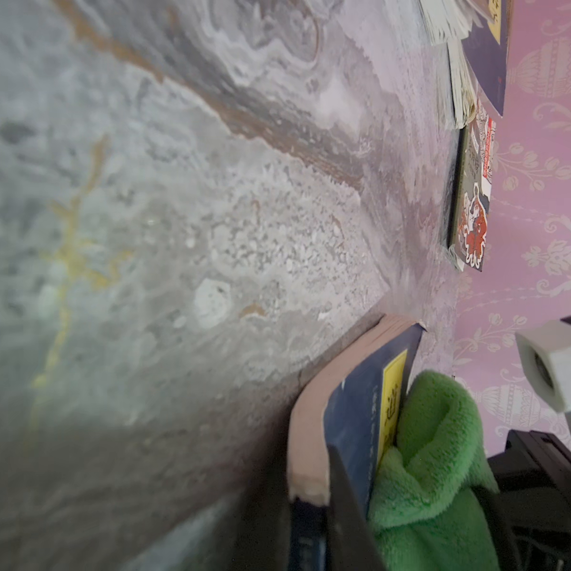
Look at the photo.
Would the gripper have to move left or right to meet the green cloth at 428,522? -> Right.
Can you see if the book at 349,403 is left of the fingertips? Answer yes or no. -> No.
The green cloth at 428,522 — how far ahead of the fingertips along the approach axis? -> 2.3cm.
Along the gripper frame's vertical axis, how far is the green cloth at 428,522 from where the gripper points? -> 7.2cm down.
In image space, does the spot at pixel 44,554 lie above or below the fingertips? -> Below.
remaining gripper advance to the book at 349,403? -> 2.1cm.
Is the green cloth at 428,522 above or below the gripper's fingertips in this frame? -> Below.
